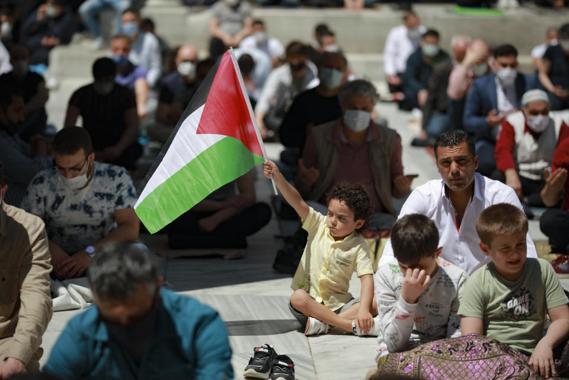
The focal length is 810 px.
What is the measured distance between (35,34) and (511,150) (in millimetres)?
11862

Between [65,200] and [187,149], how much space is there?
1138mm

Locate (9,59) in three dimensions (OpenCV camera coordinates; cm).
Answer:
(-379, -180, 1114)

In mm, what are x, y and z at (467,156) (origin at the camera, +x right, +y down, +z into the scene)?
(1081, -198, 4785)

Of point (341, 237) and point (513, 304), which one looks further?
point (341, 237)

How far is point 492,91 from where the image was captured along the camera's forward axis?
9.11 metres

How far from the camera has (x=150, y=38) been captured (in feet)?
46.7

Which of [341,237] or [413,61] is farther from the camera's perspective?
[413,61]

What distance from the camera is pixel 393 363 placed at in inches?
155

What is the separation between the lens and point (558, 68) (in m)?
11.8

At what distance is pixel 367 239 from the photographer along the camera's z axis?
20.7 feet

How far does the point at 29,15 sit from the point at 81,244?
45.2 ft

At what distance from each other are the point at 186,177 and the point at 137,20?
1001 cm

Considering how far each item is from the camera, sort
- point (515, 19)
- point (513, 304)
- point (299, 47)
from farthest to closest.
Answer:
1. point (515, 19)
2. point (299, 47)
3. point (513, 304)

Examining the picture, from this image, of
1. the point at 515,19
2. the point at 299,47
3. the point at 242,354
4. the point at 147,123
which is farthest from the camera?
the point at 515,19

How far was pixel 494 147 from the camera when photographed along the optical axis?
8836 millimetres

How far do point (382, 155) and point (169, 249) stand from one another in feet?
6.57

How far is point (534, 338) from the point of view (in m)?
4.13

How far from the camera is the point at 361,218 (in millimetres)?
4914

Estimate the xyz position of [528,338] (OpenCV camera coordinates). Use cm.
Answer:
(124, 75, 412)

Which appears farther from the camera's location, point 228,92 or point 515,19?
point 515,19

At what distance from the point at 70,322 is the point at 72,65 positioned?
44.5 feet

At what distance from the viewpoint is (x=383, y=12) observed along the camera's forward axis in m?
17.7
